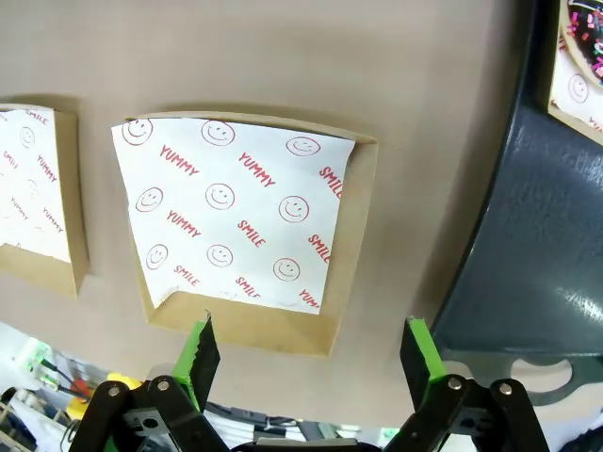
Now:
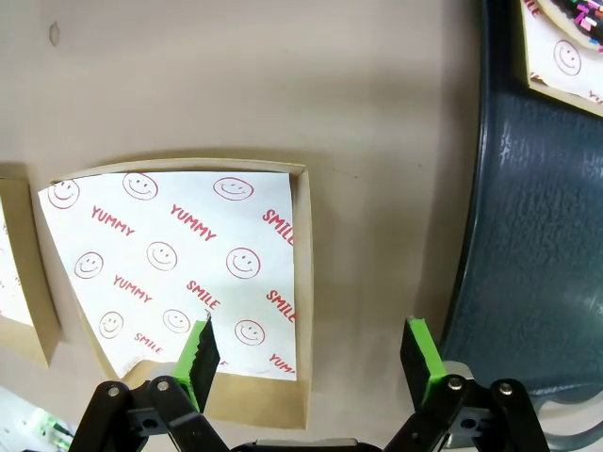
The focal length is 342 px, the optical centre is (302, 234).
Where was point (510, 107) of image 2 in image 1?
[528, 120]
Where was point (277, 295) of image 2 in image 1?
[318, 239]
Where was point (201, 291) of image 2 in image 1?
[250, 230]
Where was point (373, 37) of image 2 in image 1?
[434, 42]
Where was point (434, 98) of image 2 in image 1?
[471, 99]
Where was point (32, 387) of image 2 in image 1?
[39, 321]
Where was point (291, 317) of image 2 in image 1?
[326, 259]
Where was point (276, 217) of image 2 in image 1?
[331, 173]
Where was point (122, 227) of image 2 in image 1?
[187, 167]
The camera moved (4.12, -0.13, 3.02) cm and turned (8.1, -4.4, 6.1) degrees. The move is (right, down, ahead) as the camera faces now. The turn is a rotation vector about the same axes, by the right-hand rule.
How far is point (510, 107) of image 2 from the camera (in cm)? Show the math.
Same point in image 1: (528, 120)
Lens distortion: too large to triangulate
Estimated depth ≈ 12.7 cm
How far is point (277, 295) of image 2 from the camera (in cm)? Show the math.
Same point in image 1: (318, 239)
Lens distortion: small
Without the rotation = (318, 239) rotated by (-8.1, 4.4, -6.1) degrees = (348, 285)
Disparity in x = 348 - 277 = 71 px
Pixels from centre = 348 - 302 = 46 px
Depth = (focal length * move right - pixels from centre * move ahead) / disparity = (342 * 4.12 - 46 * 3.02) / 71 = (1409.04 - 138.92) / 71 = 1270.12 / 71 = 17.9 cm
